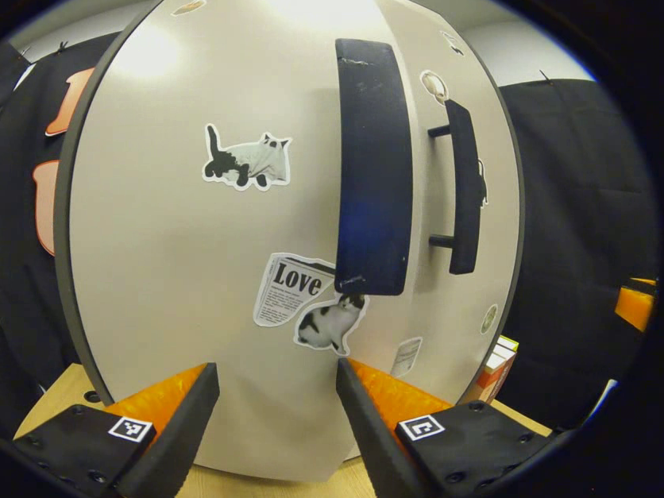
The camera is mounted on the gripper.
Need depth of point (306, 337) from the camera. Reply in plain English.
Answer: The range from the camera to point (306, 337) is 164mm.
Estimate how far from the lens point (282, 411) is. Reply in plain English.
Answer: The photo places point (282, 411) at a depth of 172mm.
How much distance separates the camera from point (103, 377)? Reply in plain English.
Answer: Relative to the camera, point (103, 377) sits at a depth of 103mm.
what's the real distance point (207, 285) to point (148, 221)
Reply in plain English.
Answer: The direct distance between point (207, 285) and point (148, 221) works out to 54mm.
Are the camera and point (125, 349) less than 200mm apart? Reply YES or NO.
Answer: YES
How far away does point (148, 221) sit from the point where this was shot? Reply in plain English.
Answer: From the look of it, point (148, 221) is 111mm from the camera.
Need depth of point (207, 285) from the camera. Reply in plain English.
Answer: The camera is separated from point (207, 285) by 132mm.
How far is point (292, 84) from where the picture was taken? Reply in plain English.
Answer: The scene depth at point (292, 84) is 130mm.
